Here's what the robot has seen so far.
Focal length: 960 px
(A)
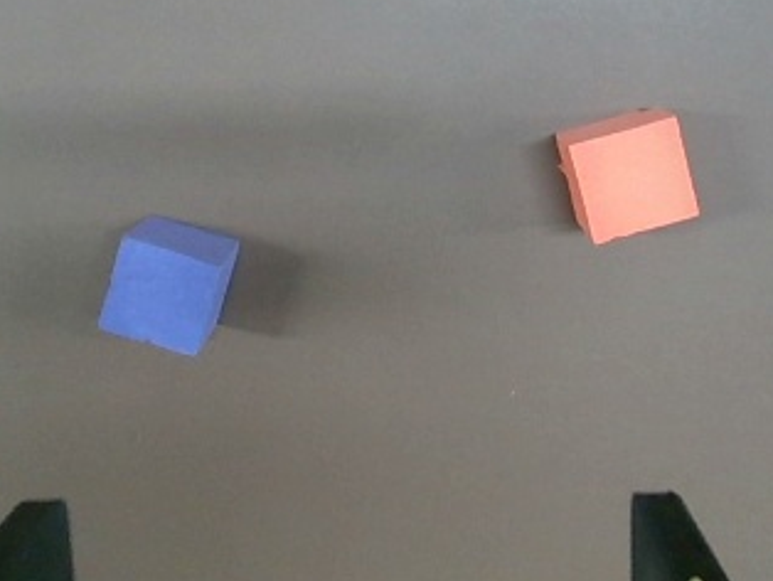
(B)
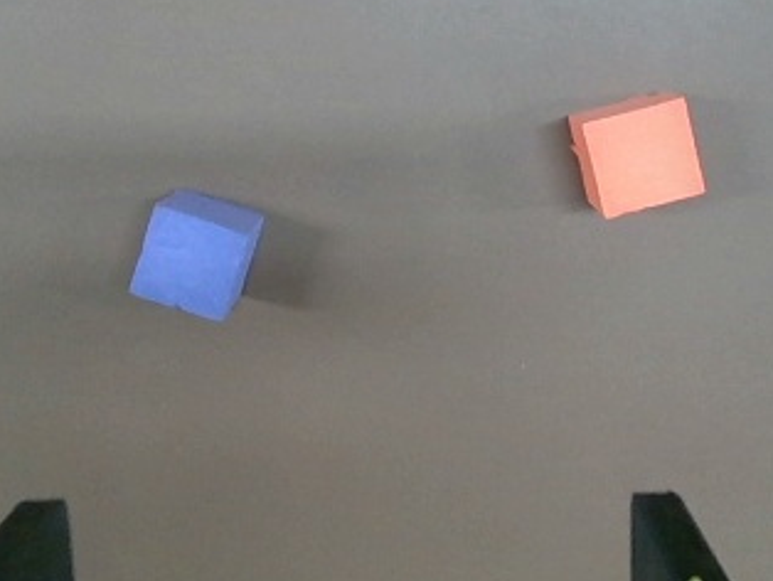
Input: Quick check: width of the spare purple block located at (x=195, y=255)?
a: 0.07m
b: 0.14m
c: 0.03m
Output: a: 0.07m
